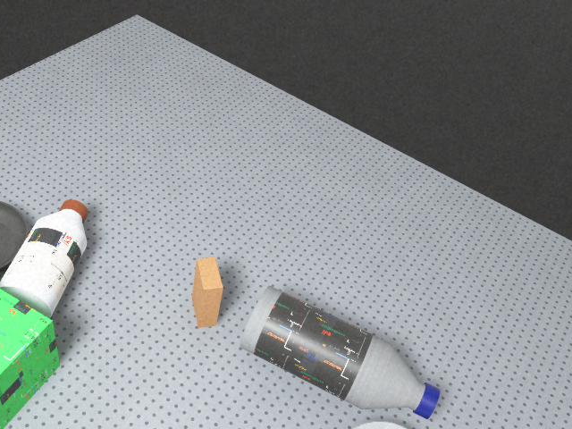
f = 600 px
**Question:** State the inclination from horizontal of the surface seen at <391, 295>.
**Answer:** 0°.

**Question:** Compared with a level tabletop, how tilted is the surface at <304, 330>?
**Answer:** 20°.

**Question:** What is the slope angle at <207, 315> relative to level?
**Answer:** 90°.

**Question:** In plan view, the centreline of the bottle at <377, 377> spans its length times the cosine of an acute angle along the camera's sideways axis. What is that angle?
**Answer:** 23°.

